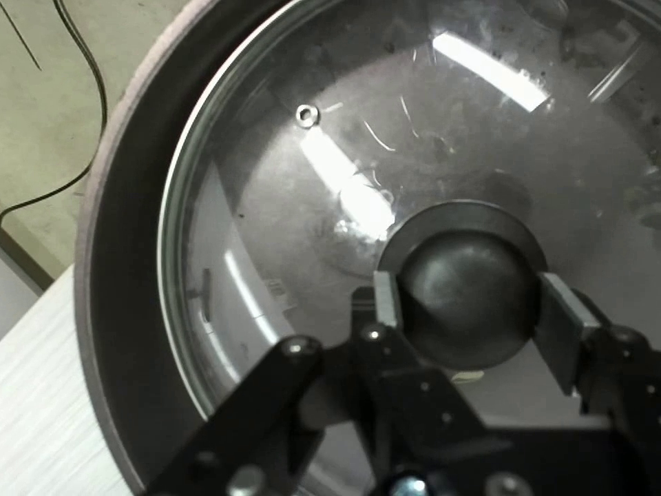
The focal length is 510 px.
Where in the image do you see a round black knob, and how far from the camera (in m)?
[470,288], 0.155 m

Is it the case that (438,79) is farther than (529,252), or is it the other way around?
(438,79)

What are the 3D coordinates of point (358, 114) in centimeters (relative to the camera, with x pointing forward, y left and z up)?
(22.1, -1.2, 5.9)

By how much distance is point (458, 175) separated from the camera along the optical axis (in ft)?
0.702

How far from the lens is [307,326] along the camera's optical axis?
231 mm

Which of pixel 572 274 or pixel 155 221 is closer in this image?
pixel 572 274

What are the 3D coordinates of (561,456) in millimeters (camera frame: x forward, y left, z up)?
(86, -41, -37)

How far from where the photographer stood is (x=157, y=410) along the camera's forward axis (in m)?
0.238

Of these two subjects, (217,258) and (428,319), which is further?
(217,258)

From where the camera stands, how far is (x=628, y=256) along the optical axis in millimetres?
204

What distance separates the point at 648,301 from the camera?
0.666ft

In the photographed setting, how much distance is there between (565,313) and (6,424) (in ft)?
1.046

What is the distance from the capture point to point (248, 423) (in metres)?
0.095

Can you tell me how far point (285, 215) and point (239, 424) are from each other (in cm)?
14.2

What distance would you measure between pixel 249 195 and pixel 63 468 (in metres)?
0.209

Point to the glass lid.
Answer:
(617, 172)

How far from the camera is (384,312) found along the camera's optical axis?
138 mm

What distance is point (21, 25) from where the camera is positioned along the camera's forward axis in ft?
4.186

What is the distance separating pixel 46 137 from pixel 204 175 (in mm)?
1337
